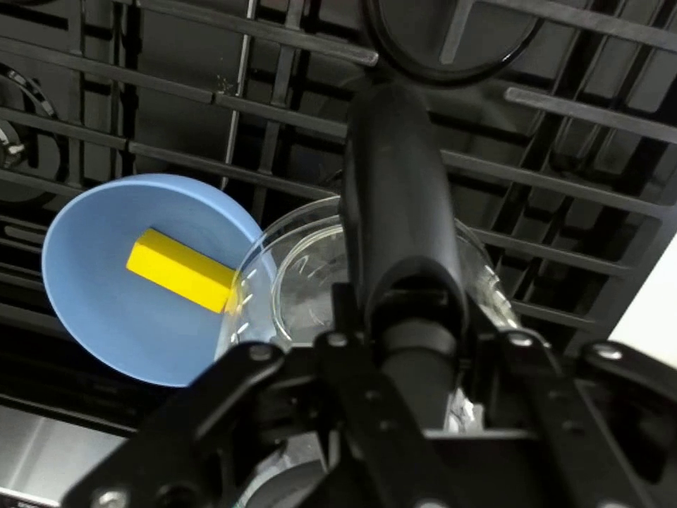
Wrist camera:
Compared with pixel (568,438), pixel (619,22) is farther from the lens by 9.2 inches.
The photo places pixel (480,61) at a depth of 14.4 inches.
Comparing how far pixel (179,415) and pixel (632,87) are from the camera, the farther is pixel (632,87).
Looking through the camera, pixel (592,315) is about 16.6 inches away.
